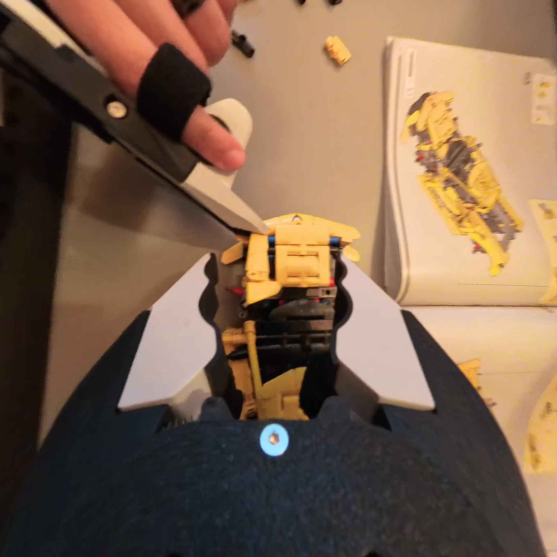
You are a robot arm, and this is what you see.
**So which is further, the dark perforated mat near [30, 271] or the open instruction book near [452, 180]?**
The open instruction book.

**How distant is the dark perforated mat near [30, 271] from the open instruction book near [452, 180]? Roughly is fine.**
Approx. 15 inches.

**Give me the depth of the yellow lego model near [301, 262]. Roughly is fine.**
Approx. 6 inches.

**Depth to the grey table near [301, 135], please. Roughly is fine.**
Approx. 9 inches.

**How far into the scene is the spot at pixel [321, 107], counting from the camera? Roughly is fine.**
Approx. 9 inches.

